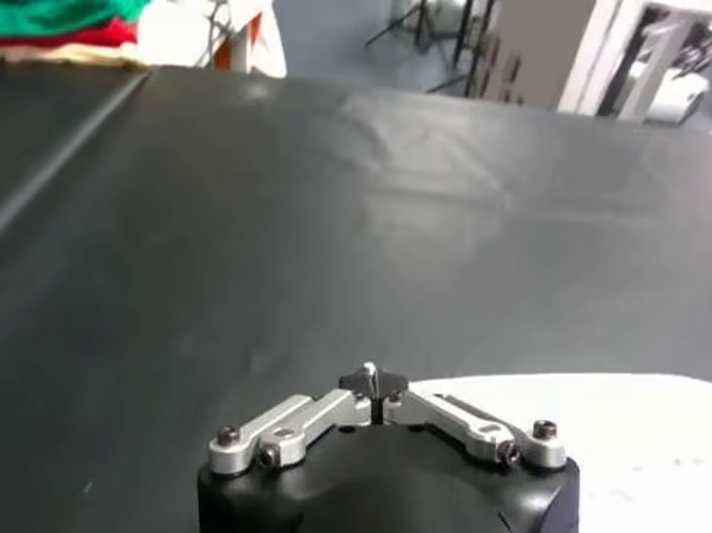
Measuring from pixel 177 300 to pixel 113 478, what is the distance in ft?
0.345

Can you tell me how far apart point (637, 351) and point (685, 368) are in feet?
0.090

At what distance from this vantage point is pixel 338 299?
0.294m

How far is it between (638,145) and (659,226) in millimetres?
155

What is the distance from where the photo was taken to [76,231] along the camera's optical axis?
0.313 m

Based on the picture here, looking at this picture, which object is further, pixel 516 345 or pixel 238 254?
pixel 238 254

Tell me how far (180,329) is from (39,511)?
0.103 metres

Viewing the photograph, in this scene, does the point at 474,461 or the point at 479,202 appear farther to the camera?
the point at 479,202

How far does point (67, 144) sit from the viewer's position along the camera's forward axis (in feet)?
1.275

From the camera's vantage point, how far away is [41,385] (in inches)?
8.95

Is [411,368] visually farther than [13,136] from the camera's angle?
No

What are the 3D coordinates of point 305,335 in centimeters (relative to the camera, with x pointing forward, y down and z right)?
(27.0, 3.9, -2.9)

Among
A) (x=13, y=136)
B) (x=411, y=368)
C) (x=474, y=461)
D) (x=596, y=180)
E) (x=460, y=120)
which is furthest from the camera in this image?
(x=460, y=120)

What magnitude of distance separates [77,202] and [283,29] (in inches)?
129.05

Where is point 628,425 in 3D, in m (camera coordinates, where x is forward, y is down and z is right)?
(0.243, 0.081, 0.139)

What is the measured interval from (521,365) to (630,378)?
0.059 metres

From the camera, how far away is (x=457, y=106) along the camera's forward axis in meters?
0.526

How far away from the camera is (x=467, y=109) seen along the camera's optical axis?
52.3 cm

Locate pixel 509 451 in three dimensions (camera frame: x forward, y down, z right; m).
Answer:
(0.164, 0.064, 0.053)

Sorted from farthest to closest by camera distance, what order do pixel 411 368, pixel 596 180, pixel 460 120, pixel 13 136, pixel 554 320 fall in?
pixel 460 120 > pixel 596 180 > pixel 13 136 > pixel 554 320 > pixel 411 368

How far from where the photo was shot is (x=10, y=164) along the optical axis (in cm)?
36.0

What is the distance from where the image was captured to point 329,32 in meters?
3.264

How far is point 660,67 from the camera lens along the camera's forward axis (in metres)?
1.368
